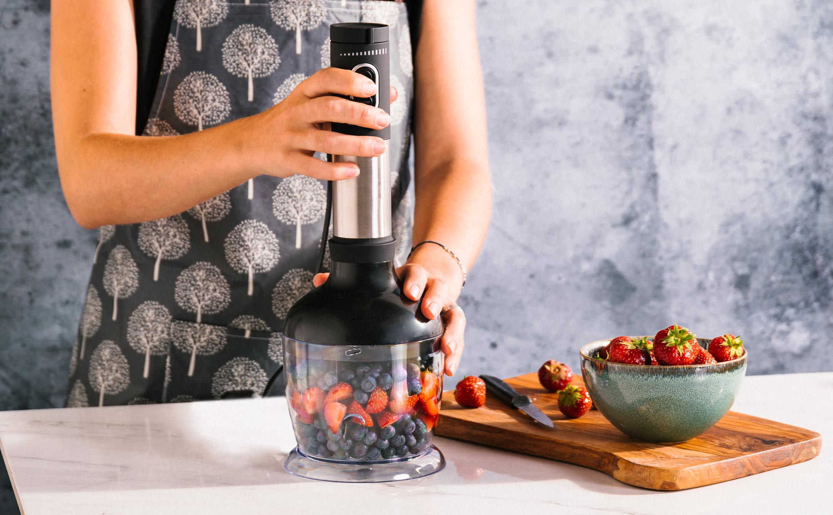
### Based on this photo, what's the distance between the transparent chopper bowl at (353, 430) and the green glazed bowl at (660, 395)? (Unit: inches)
9.9

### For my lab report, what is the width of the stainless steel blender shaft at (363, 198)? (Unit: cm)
4.5

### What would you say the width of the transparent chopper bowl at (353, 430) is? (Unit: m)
0.117

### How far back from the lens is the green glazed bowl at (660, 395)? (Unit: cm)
104.7

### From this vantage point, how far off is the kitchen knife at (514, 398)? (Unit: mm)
1170

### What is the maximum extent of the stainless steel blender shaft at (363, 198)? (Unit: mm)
79

